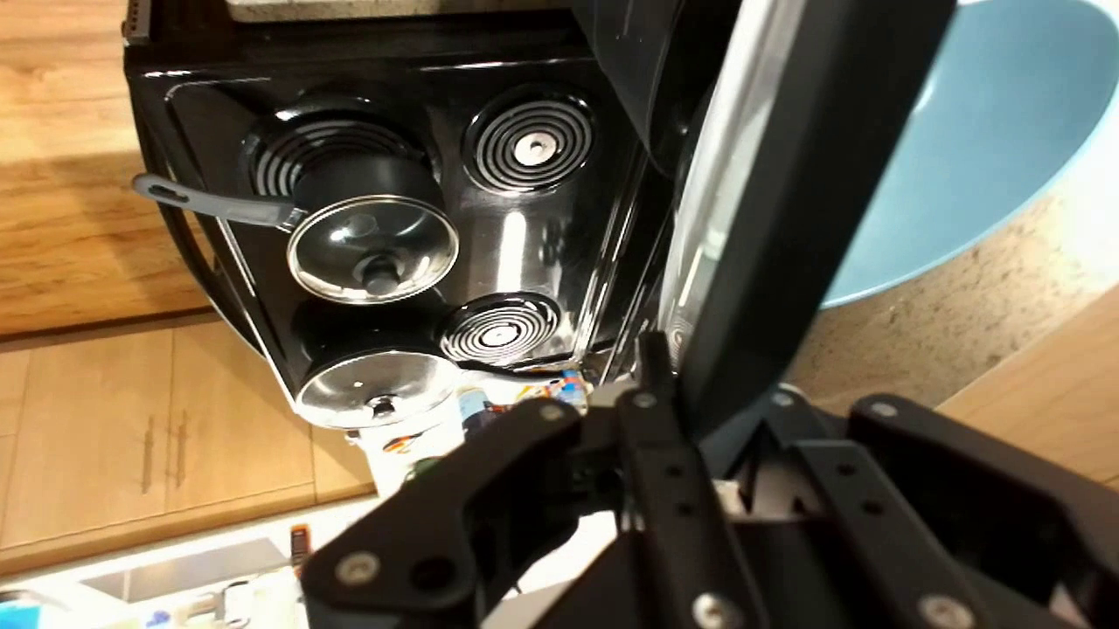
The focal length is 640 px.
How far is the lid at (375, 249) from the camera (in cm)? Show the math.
Real size ≈ 18.9 cm
Endpoints: (289, 260), (457, 239)
Size in the image = √((457 - 289)² + (260 - 239)²) = 169 px
Depth = focal length × real size / size in the image = 640 × 18.9 / 169 = 71.6 cm
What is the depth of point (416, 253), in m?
0.764
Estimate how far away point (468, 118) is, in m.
0.750
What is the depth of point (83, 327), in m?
2.080
